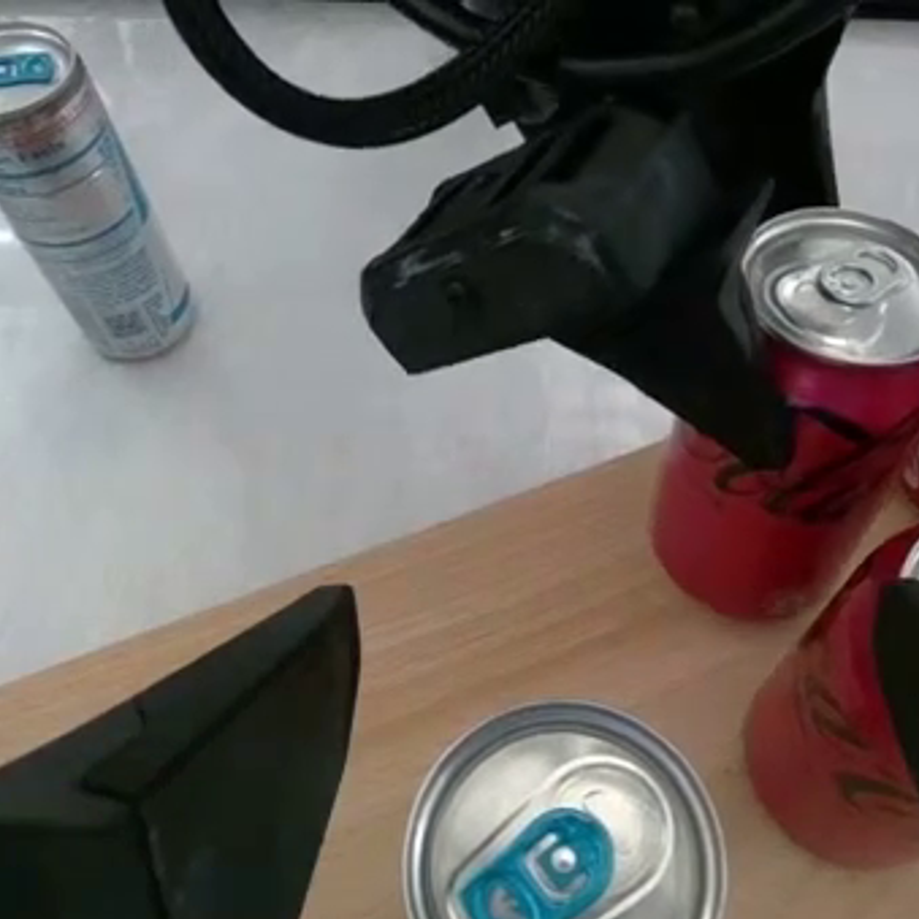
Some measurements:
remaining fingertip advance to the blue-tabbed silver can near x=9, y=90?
The axial distance from the jaws to the blue-tabbed silver can near x=9, y=90 is 9 inches.
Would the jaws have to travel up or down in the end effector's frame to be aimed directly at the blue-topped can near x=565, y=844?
For pointing at the blue-topped can near x=565, y=844, the required vertical shift in the end effector's frame is down.
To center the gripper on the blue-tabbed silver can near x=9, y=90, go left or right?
With respect to the fingers, the blue-tabbed silver can near x=9, y=90 is located on the left.
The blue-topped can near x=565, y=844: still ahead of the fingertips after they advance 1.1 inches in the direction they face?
No
